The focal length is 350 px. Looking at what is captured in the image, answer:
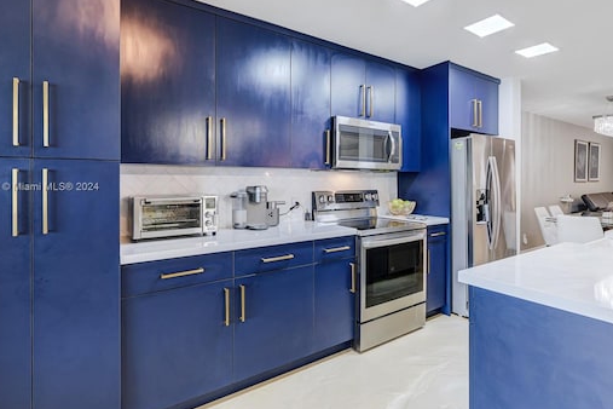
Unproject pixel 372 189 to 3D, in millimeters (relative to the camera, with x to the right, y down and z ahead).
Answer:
(681, -158, 3473)

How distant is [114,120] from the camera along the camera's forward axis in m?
1.69

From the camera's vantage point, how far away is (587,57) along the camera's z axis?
9.84ft

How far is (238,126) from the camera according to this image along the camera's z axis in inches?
94.0

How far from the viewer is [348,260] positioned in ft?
8.33

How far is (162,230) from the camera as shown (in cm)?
214

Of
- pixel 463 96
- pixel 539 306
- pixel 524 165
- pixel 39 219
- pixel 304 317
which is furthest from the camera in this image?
pixel 524 165

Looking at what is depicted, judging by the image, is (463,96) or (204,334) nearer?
(204,334)

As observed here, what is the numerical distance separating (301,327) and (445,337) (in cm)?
128

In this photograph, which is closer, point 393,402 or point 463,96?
point 393,402

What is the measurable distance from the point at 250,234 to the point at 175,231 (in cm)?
45

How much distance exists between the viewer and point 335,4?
2.15 m

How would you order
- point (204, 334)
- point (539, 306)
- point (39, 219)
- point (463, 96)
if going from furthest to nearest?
point (463, 96) → point (204, 334) → point (39, 219) → point (539, 306)

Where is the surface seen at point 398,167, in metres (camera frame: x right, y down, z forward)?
(0.87, -0.35, 3.21)

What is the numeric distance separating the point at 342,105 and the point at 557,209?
474 cm

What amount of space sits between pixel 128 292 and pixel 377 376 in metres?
1.57

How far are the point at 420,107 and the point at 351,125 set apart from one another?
40.2 inches

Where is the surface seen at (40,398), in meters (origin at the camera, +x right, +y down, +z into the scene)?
(-1.10, 0.81, 1.59)

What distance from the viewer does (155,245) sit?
1.98 meters

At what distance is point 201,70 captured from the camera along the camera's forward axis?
7.30ft

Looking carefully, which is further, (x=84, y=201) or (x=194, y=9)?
(x=194, y=9)

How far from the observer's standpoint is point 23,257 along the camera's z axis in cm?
153

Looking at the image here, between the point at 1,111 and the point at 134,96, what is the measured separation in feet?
2.18
